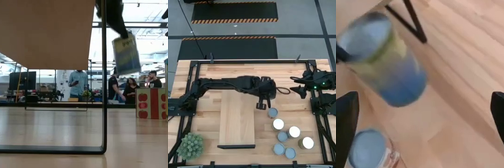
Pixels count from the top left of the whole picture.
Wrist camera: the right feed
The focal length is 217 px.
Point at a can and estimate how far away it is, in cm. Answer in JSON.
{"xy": [384, 62], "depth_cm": 21.5}
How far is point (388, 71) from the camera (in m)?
0.223
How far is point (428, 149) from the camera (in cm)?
33.6
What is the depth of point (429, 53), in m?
0.430
